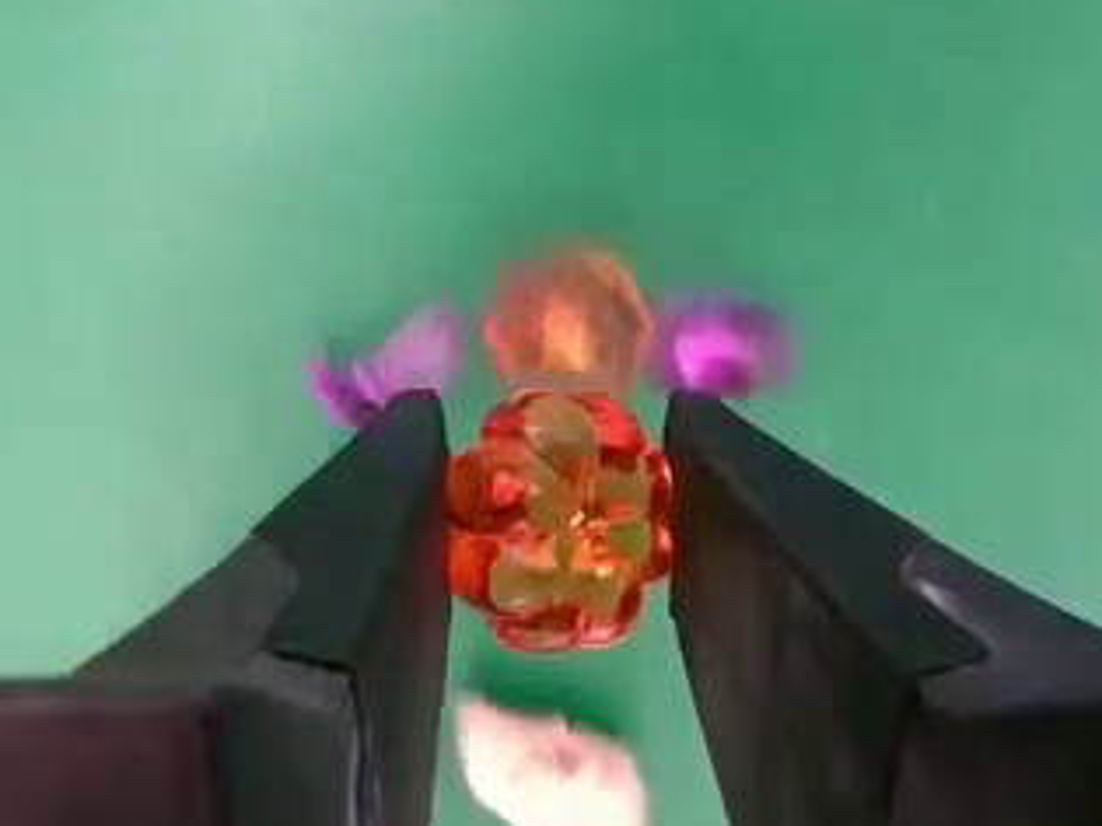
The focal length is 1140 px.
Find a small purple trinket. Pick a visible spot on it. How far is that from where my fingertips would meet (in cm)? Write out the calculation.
Where the fingertips would meet: pixel (556, 451), depth ≈ 11.0 cm
Small purple trinket: pixel (725, 337), depth ≈ 14.6 cm
Ahead = object depth - fingertip depth = 14.6 - 11.0 = 3.6 cm
Right of the fingertips ≈ 2.5 cm
Down from the fingertips ≈ -0.8 cm
Distance = √(ahead² + right² + down²) = √(3.6² + 2.5² + (-0.8)²) = 4.5 cm
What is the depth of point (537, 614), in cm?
9.6
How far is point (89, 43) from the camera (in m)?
0.139
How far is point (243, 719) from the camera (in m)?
0.040
